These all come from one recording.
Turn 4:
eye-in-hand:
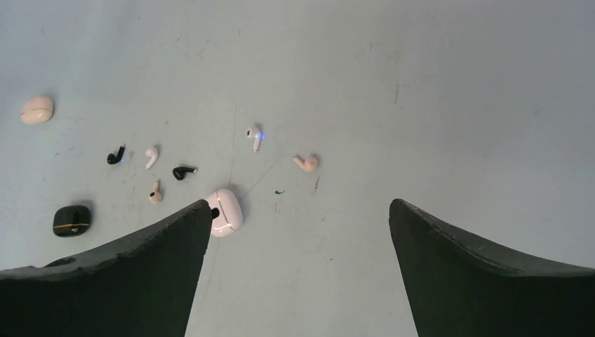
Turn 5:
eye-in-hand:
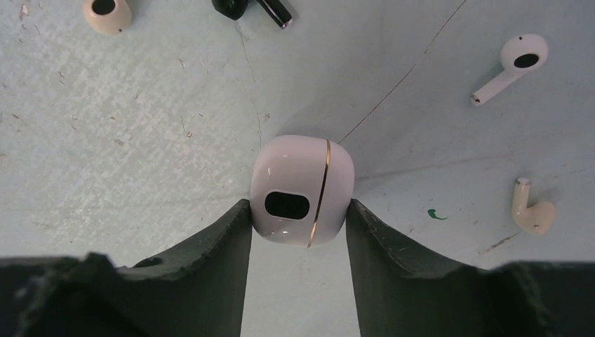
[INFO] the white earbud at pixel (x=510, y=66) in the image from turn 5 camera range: 11.9 cm.
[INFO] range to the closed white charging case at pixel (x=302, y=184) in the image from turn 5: 12.5 cm.
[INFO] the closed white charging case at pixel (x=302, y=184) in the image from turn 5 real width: 4.3 cm.
